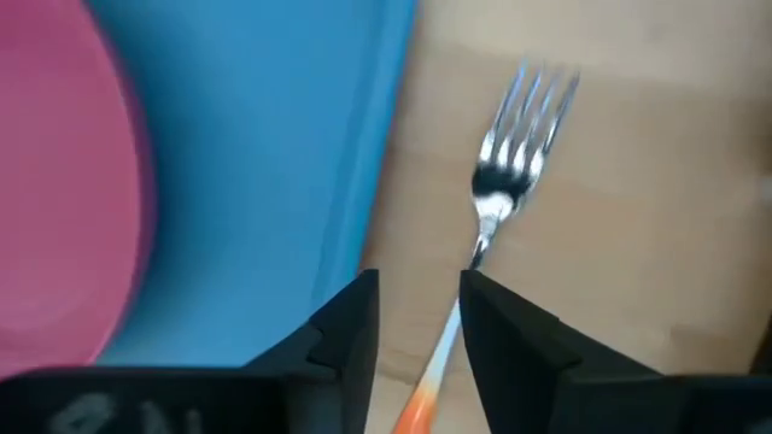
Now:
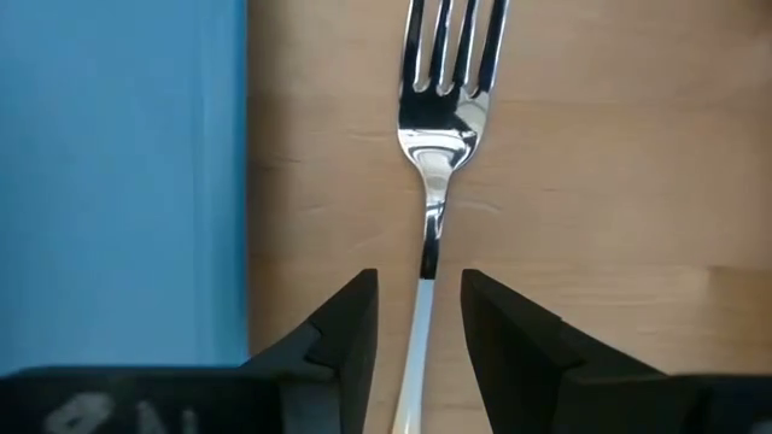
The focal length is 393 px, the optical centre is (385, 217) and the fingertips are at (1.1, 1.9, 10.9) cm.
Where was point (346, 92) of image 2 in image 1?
[442, 151]
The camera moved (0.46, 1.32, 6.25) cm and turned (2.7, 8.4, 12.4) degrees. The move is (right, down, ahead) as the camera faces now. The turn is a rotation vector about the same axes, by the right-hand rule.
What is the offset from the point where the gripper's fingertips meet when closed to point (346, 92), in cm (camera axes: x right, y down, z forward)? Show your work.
Same point in image 1: (442, 151)
Lens distortion: small
Corrected for the turn = (442, 151) rotated by (-2.7, -8.4, -12.4) degrees = (371, 166)
Disparity in y = 166 − 92 = 74 px
Pixels from centre = 166 − 217 = -51 px
Depth = (focal length × move down − pixels from centre × move ahead) / disparity = (393 × 1.32 − (-51) × 6.25) / 74 = (518.76 − (-318.75)) / 74 = 837.51 / 74 = 11.3 cm
Right of the camera = (x − centre x) × depth / focal length = (346 − 385) × 11.3 / 393 = -1.1 cm
Down from the camera = (y − centre y) × depth / focal length = (92 − 217) × 11.3 / 393 = -3.6 cm
From the fingertips = (right, down, depth) − fingertips = (-1.1, -3.6, 11.3) − (1.1, 1.9, 10.9) = (-2.2, -5.5, 0.4) cm
Is that point where the fingertips would close? no
